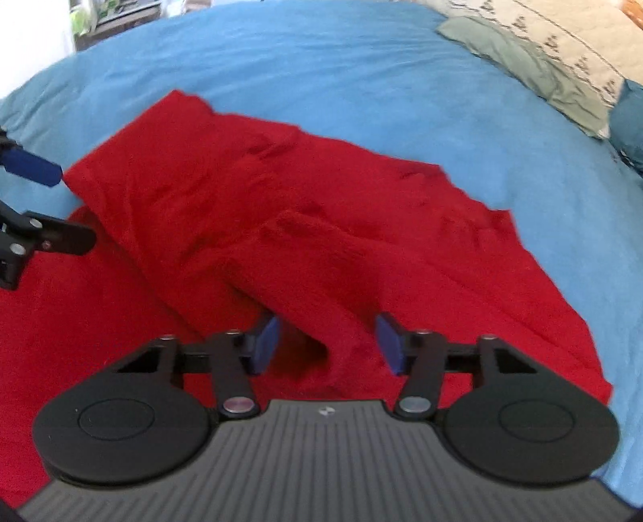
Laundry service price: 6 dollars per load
Give me the direct distance from the surface at (295, 204) to the red garment at (312, 249). Roughly is fine. Answer in a sentence.

In the real scene, the surface at (295, 204) and the red garment at (312, 249) are separated by 3 centimetres, point to point.

What's the range from the camera to the surface at (496, 133)? Roughly is fine. Answer in a sentence.

From the lens, the surface at (496, 133) is about 35 centimetres away.

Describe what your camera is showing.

A crumpled piece of red fabric lies on a bed with a blue cover, with pillows at the top right and dark gripper parts with blue-tipped fingers in the foreground.

From where this photo was taken, how far away is the surface at (238, 227)? Roughly is fine. Tell me briefly.

The camera depth at the surface at (238, 227) is 15 centimetres.

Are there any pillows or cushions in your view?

Yes, there are some at the top right.

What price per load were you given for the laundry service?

The laundry service costs 6 dollars per load.

Who is nearer to the camera, the red garment at (312, 249) or the surface at (132, 74)? Answer in a sentence.

Between the surface at (132, 74) and the red garment at (312, 249), the nearer to the camera turns out to be the red garment at (312, 249).

